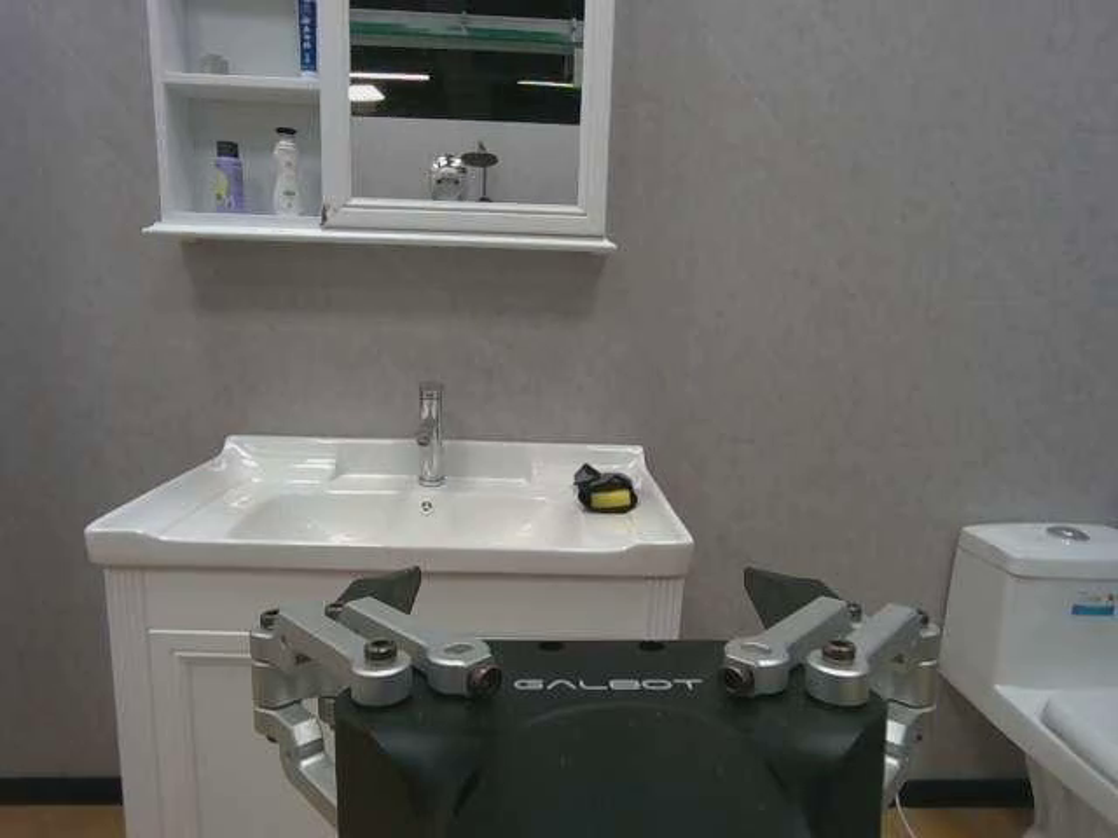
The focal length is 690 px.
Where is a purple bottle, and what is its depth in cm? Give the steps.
Position in the image: (231, 173)
Edges: (230, 142), (230, 212)
Apparent size = 212 - 142 = 70 px
Actual size ≈ 11.7 cm
Depth = focal length * actual size / apparent size = 690 * 11.7 / 70 = 115.3 cm
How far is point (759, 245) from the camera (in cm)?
127.4
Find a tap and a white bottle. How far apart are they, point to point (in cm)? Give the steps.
Tap: pixel (428, 437), depth ≈ 114.8 cm
White bottle: pixel (285, 196), depth ≈ 116.3 cm
Gap in the image plane ≈ 48.2 cm
Depth gap = 116.3 - 114.8 = 1.5 cm
Straight-line distance = sqrt(gap in the image plane^2 + depth gap^2) = sqrt(48.2^2 + 1.5^2) = 48.2 cm
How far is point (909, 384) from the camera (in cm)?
132.3
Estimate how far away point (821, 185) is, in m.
1.26
